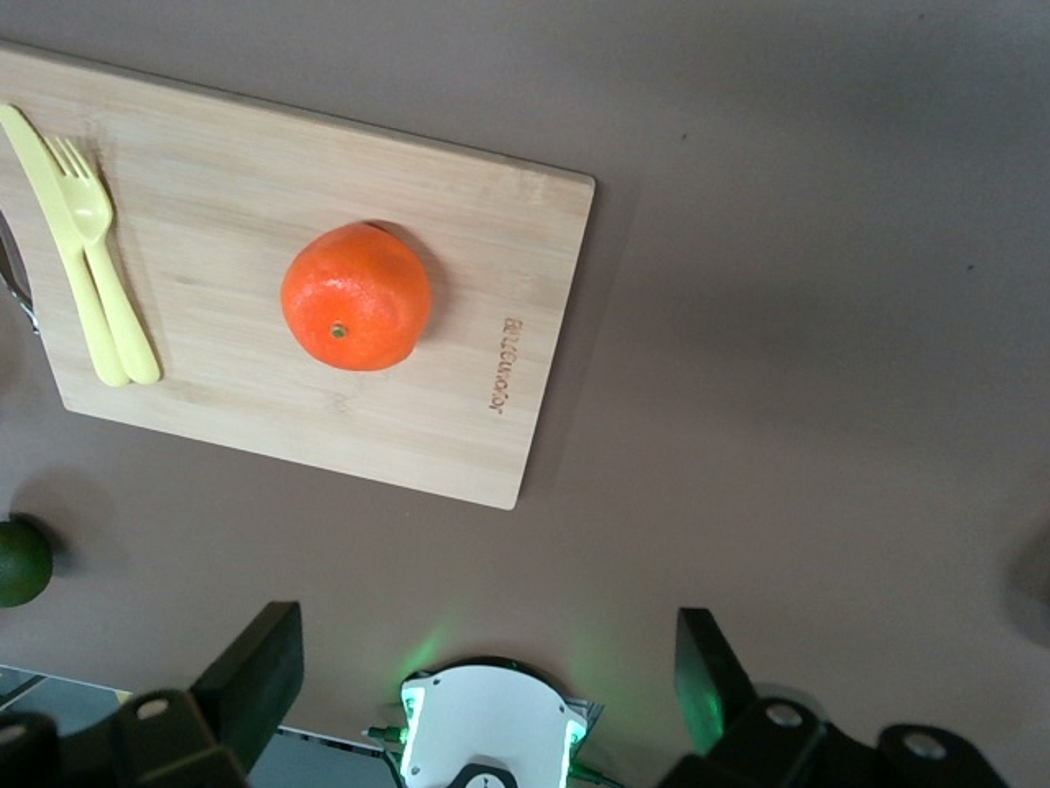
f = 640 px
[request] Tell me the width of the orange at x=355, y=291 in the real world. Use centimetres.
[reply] 7.1 cm
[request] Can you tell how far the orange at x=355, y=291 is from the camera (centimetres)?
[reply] 30.5 cm
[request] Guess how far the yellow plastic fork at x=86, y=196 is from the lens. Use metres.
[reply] 0.342 m
